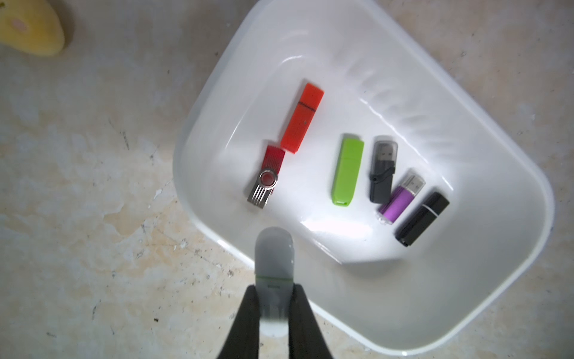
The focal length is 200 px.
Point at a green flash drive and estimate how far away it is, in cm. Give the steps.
Pixel: (351, 147)
Endpoints: (336, 169), (357, 174)
Span in the image = sqrt((357 - 336)**2 + (174 - 169)**2) = 22 px
Physical span ~ 2.0 cm
Depth = focal length * physical span / span in the image = 200 * 2.0 / 22 = 18.2 cm
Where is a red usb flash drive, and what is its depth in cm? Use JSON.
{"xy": [311, 96], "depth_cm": 17.4}
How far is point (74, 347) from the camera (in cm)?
23.9
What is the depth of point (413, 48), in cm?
11.4
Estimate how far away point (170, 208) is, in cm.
20.3
